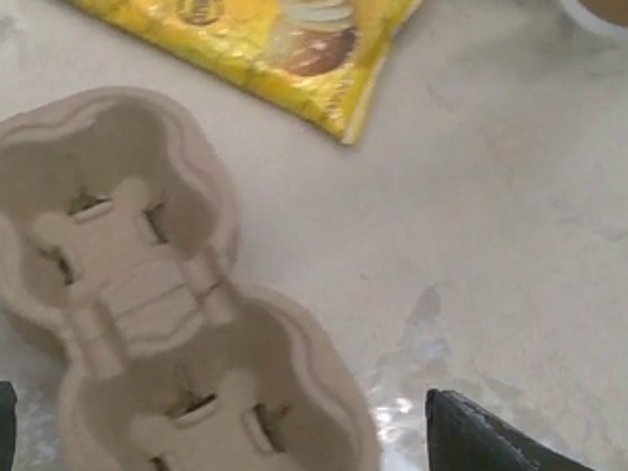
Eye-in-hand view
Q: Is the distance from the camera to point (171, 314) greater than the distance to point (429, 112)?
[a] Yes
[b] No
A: [b]
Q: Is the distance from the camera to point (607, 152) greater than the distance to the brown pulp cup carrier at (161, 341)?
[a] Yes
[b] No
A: [a]
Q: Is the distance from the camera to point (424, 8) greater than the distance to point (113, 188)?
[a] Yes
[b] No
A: [a]
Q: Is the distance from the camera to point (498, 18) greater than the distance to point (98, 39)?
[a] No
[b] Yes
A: [b]
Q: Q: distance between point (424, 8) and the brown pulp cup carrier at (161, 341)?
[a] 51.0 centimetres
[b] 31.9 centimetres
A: [b]
